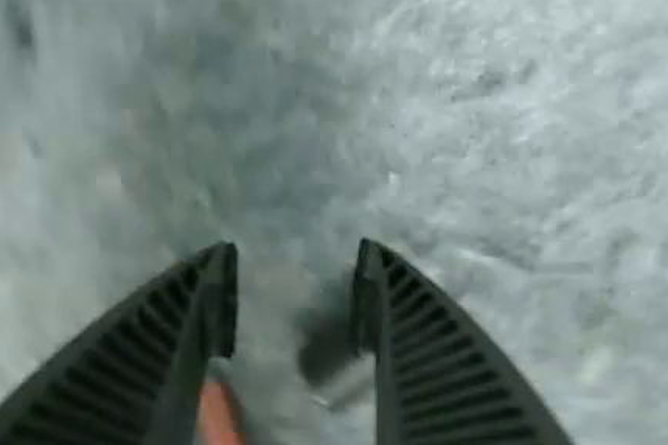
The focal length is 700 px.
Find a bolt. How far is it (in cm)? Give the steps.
Pixel: (330, 358)
Edges: (319, 304), (347, 406)
Size in the image = sqrt((347 - 319)^2 + (406 - 304)^2) = 106 px
True size: about 2.5 cm
Distance = focal length * true size / size in the image = 700 * 2.5 / 106 = 16.5 cm
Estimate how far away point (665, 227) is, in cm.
15.9
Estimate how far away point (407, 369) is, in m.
0.10
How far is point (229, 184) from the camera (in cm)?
18.5
